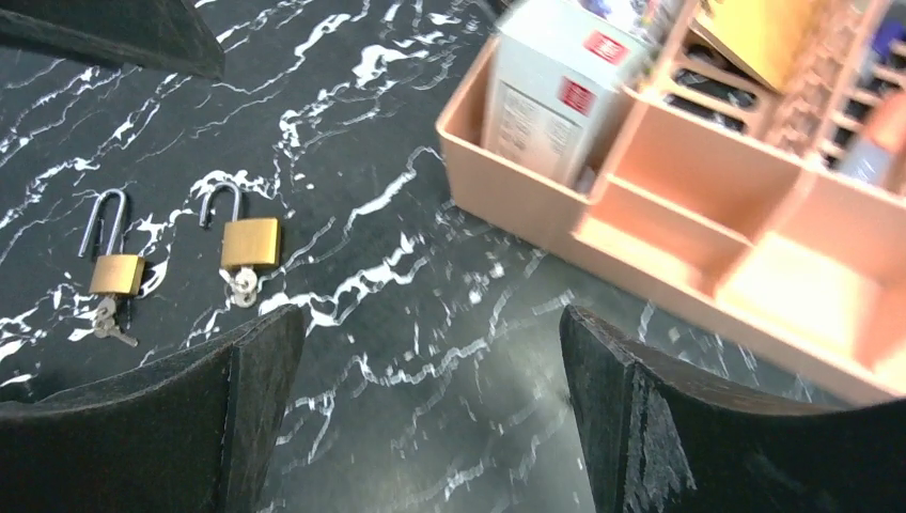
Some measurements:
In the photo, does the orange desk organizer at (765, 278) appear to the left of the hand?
No.
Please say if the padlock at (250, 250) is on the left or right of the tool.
Left.
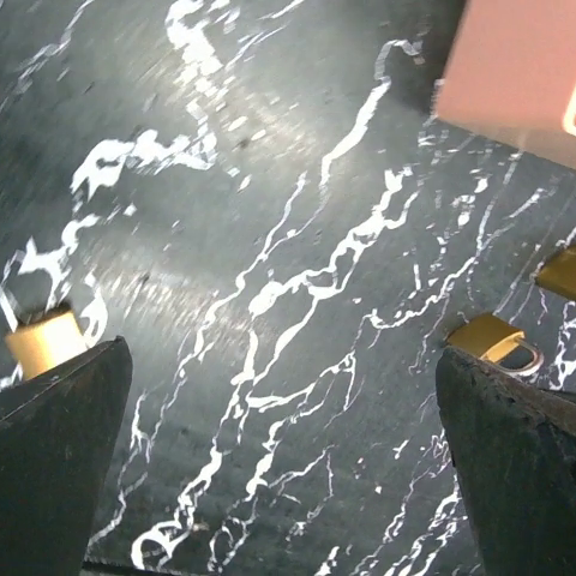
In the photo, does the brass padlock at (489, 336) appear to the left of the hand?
No.
